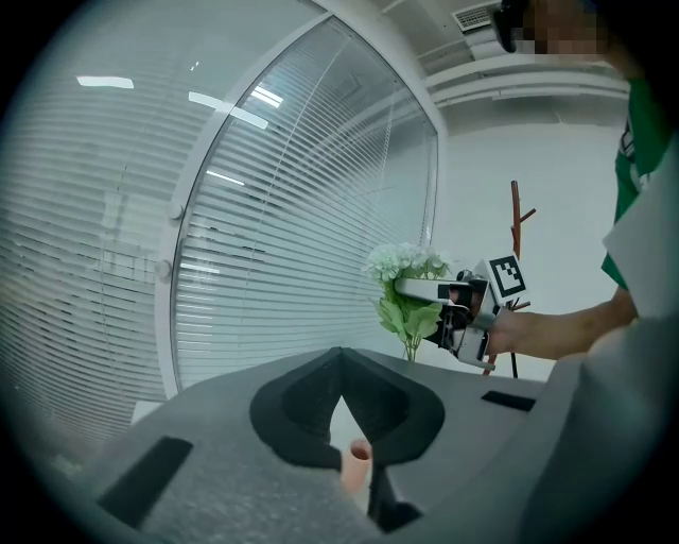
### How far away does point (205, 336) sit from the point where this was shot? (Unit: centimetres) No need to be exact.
Its depth is about 29 centimetres.

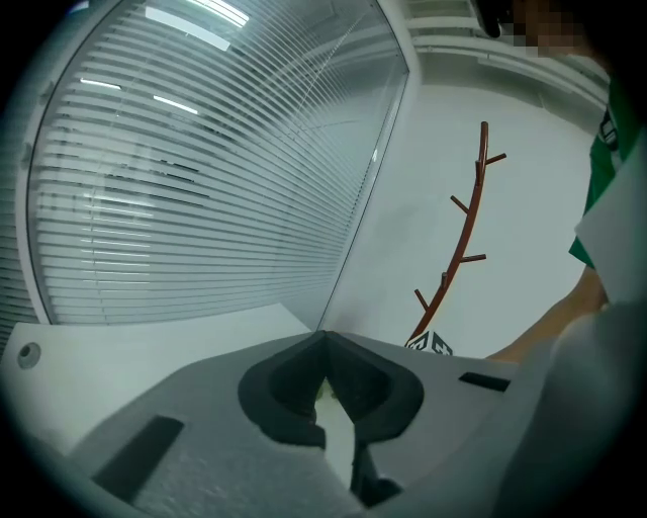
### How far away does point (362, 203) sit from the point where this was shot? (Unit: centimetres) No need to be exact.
Its depth is about 78 centimetres.

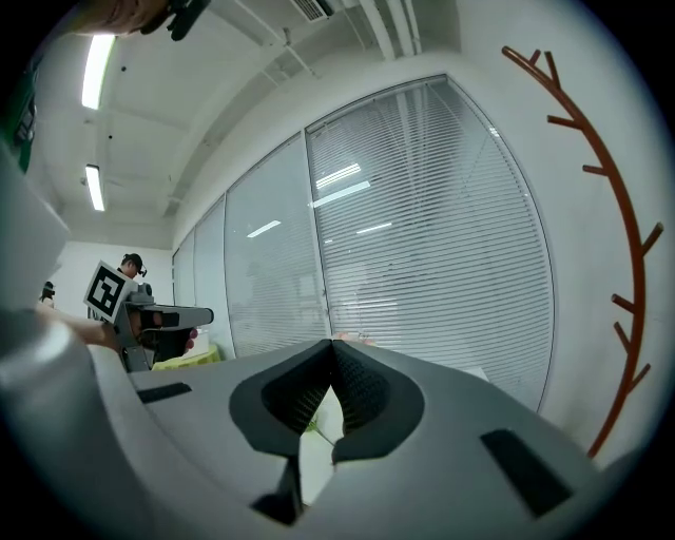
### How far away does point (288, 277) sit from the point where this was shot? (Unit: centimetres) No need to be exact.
Its depth is about 98 centimetres.

